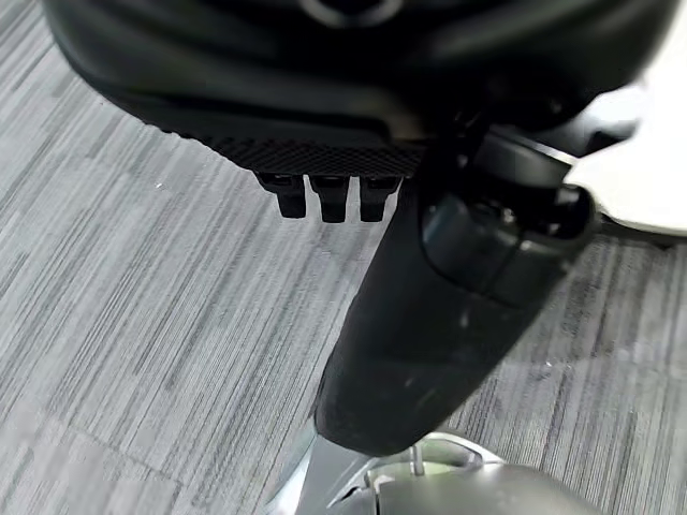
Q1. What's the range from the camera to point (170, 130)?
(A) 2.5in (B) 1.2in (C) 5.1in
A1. A

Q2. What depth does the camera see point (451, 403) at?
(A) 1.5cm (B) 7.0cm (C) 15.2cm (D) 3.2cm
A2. B

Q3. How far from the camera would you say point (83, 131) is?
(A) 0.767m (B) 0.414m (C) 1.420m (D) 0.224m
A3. A

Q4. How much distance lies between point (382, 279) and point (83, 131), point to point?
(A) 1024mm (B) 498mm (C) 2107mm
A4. A

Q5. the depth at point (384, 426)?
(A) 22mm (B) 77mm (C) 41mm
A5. B

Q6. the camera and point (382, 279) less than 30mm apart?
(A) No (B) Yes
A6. A

